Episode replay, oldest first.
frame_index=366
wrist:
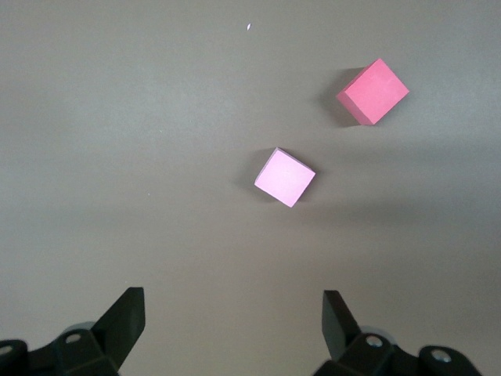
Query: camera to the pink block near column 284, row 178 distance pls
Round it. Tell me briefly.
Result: The camera is 43 centimetres from the pink block near column 284, row 178.
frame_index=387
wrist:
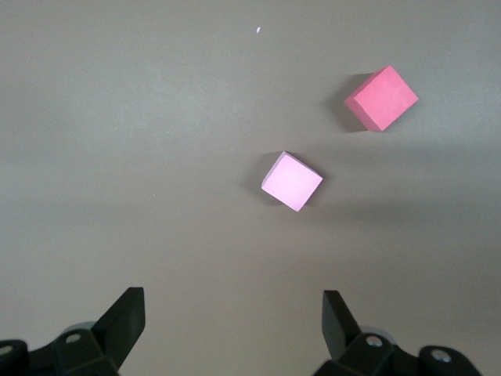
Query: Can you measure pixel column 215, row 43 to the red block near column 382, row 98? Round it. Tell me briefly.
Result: Close to 25 centimetres.
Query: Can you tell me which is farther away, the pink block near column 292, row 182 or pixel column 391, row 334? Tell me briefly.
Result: Pixel column 391, row 334 is more distant.
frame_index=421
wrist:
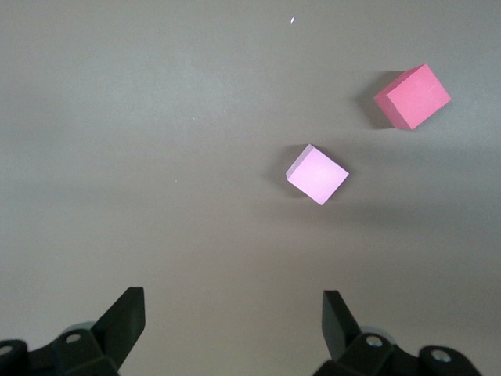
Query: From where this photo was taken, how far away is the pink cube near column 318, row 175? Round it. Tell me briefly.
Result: I'd say 43 centimetres.
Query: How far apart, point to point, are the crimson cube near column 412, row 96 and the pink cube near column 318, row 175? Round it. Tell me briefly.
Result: Around 16 centimetres, point to point.
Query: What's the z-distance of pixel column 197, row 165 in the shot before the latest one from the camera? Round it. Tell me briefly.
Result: About 50 centimetres from the camera.
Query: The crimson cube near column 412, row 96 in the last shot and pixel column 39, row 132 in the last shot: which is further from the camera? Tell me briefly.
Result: That would be pixel column 39, row 132 in the last shot.
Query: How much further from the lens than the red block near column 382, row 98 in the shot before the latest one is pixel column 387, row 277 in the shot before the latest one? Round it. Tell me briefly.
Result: 11 centimetres, approximately.
